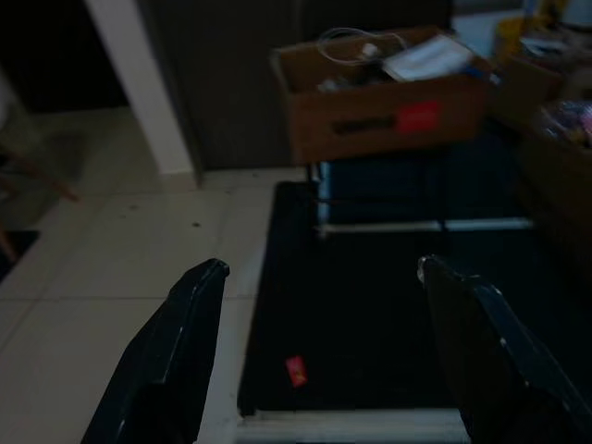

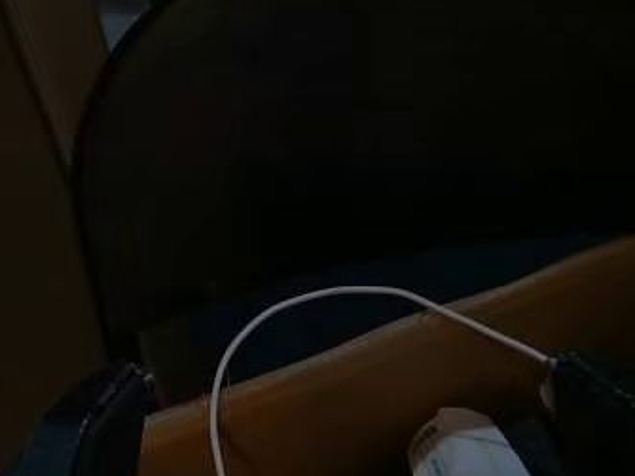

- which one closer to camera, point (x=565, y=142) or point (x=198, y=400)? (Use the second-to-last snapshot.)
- point (x=198, y=400)
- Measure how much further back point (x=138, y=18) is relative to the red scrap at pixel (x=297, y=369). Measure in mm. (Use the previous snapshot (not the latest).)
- 239 millimeters
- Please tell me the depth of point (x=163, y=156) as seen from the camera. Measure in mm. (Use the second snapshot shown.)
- 419 millimeters
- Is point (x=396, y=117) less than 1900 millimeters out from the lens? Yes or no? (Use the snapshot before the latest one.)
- yes
